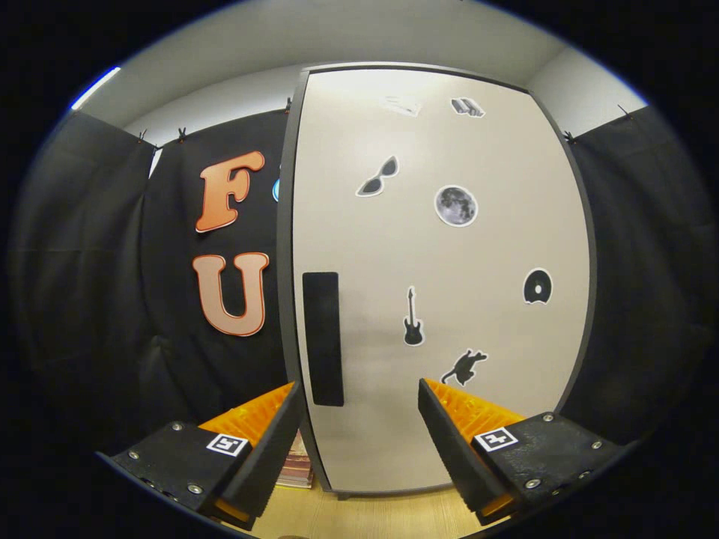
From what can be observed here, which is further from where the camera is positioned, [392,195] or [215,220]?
[215,220]

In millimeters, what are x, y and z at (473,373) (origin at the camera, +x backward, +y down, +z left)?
(-224, 131, -130)

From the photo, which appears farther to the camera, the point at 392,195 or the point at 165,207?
the point at 165,207

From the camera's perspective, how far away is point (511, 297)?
220 millimetres

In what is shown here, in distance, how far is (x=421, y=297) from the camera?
0.231m

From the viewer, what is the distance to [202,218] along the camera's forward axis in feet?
2.458

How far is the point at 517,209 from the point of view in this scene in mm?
220

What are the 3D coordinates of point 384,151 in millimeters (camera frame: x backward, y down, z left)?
(-235, -149, -28)

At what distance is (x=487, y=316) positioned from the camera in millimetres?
223

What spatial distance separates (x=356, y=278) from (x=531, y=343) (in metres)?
0.225

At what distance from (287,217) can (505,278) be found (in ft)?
0.810

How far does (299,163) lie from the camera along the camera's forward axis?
24.5cm

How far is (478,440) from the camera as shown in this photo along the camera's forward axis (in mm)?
60

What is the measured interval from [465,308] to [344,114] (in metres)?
0.296

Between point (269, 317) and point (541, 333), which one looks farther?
point (269, 317)

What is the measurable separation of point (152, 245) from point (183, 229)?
0.569 ft

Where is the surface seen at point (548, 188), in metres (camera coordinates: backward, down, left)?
(-0.215, -0.119, -0.240)

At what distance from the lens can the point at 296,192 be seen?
245mm

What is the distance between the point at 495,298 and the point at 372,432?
238 millimetres

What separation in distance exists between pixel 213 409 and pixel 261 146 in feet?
4.268

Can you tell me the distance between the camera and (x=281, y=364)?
0.730m
